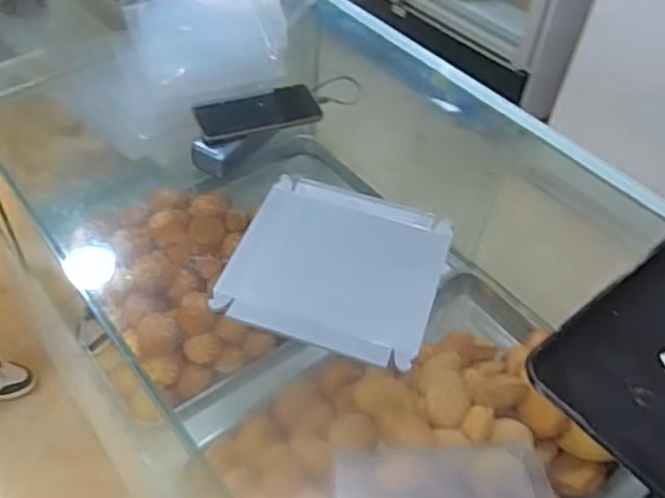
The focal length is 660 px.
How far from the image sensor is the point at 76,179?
118.5cm

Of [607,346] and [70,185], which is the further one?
[70,185]

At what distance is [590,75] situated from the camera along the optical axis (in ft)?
6.57

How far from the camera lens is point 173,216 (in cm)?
102.8

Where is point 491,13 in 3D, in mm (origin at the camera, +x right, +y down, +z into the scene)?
(517, -771, 2209)

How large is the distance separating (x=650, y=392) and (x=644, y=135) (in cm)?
147.7

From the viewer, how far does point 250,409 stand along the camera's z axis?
0.95 m

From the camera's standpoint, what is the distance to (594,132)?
2.06 meters

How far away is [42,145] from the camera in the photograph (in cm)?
117.7

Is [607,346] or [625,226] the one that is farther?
[625,226]

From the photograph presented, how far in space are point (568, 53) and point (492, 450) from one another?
60.85 inches

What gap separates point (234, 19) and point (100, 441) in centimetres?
112.2

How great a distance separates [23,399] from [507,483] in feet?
4.29

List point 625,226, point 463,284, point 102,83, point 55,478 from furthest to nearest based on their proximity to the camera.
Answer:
point 625,226 > point 55,478 > point 463,284 > point 102,83

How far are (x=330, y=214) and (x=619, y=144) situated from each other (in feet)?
4.98

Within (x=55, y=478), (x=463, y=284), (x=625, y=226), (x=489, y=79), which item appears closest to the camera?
(x=463, y=284)

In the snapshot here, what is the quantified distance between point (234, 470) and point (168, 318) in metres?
0.23

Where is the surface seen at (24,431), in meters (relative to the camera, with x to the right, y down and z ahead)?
(-0.767, 0.456, 1.604)

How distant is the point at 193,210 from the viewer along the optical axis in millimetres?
1055

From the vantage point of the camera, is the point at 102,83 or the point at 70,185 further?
the point at 70,185

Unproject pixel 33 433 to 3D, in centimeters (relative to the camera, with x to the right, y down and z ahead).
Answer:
(-74.2, 45.8, 160.4)

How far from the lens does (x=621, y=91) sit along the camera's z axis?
6.385ft

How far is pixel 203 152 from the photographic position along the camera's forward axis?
81.6 centimetres
